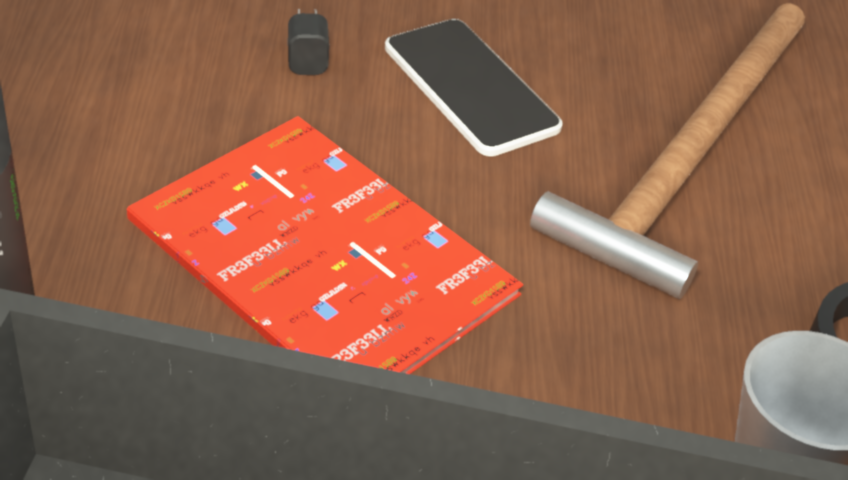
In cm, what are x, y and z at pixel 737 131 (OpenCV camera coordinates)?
(23.4, -8.1, 101.9)

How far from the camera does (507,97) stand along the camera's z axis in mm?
1011

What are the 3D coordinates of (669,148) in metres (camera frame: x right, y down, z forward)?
(0.173, -0.064, 0.961)

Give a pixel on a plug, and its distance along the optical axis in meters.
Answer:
(308, 44), 1.000 meters

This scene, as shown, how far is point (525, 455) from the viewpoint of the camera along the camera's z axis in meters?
0.672

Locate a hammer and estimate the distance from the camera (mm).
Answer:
(667,174), 938 mm

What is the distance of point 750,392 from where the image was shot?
0.732 m

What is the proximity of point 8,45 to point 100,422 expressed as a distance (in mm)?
404

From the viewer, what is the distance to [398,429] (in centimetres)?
67.8

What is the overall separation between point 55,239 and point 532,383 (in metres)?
0.318

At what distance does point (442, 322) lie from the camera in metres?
0.842

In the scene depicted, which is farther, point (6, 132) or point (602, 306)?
point (602, 306)

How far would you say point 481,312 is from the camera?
0.851m

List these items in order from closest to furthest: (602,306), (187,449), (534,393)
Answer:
(187,449)
(534,393)
(602,306)

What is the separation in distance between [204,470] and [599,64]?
1.613 ft

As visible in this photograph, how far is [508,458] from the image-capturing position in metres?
0.676

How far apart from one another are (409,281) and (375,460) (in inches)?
7.41

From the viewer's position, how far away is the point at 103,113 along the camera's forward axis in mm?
970

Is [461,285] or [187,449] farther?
[461,285]
